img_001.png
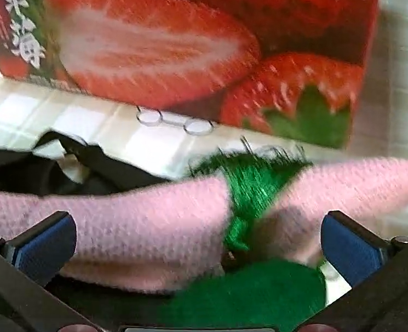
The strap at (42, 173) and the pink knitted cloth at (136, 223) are 109 millimeters apart.
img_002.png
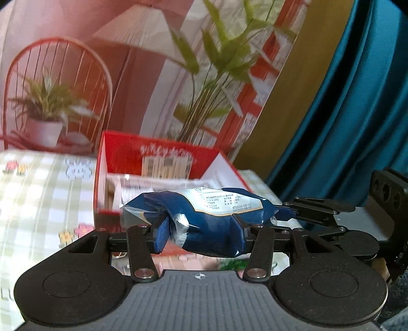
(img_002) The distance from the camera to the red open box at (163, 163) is 454 millimeters.
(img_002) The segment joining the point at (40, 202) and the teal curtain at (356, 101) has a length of 1036 millimeters.
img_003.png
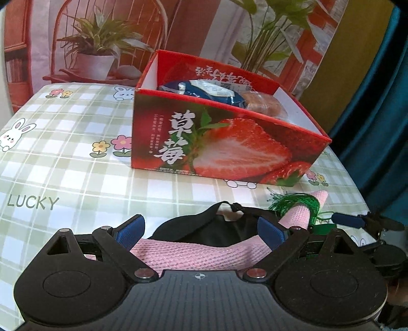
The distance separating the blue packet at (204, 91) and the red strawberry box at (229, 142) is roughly 118 millimeters.
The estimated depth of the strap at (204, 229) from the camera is 223 millimeters.
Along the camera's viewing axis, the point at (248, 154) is 261 millimeters out.
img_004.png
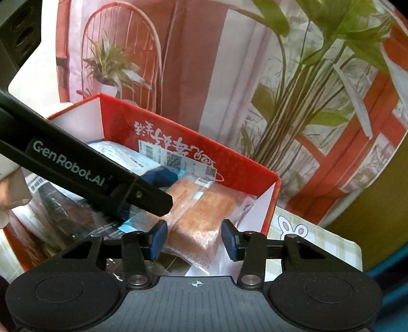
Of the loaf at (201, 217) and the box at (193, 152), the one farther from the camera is the box.
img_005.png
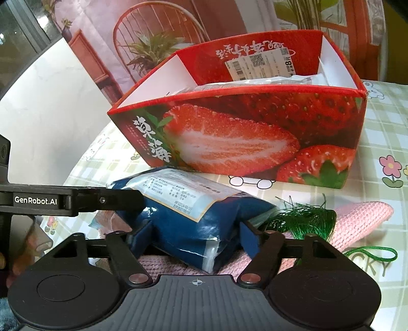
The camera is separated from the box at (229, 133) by 190 millimeters.
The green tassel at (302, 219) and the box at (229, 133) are 111 millimeters apart.
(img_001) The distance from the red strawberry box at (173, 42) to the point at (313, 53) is 87 millimeters.
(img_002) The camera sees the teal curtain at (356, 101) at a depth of 524 millimeters.
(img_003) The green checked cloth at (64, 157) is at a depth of 237 millimeters.
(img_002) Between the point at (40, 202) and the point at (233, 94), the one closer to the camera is the point at (40, 202).
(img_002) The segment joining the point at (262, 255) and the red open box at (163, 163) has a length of 405 millimeters.
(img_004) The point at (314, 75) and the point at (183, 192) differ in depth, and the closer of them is the point at (183, 192).
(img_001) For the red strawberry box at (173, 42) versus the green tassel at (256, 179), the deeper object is the red strawberry box.
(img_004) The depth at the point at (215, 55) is 337 millimeters.
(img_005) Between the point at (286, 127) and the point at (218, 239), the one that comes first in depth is the point at (218, 239).
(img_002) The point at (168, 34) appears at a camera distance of 409 millimeters.
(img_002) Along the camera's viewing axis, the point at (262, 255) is 69 millimeters out.
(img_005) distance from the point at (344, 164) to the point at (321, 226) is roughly 75 millimeters
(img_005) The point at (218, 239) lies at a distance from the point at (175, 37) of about 602 millimeters.
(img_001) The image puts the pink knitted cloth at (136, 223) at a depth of 185 millimeters.
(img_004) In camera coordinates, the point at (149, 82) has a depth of 430 millimeters.
